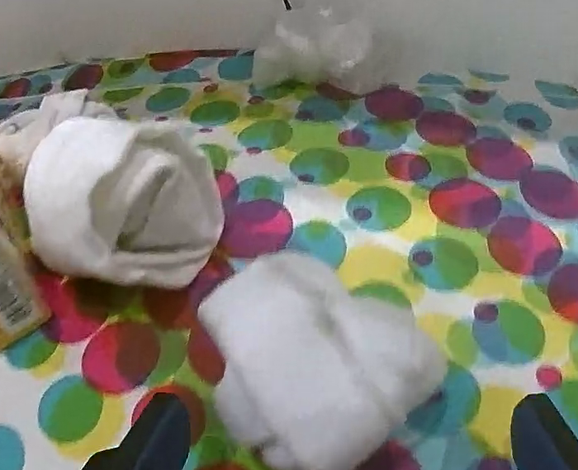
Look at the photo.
Does point (102, 234) lie beyond 10 inches of the camera?

No

Tell me how far into the scene point (128, 159) sits, measured from the camera. Report lengths in inches. No need to be exact.

Point (128, 159) sits about 6 inches away.

Depth of point (476, 12) from the viewer in inches? No need to be exact.

Estimated at 9 inches.

Point (348, 358) closer than 2.5 inches to the lens?

No

What's farther from the viewpoint: point (434, 320) or point (241, 169)?

Point (241, 169) is farther.

From the camera, how far is point (109, 427) in inches? No need to be exact.

Depth: 6 inches.

what is distance between point (348, 358) and point (128, 159)
Report lengths in inches. No need to be exact.

I get 3 inches.

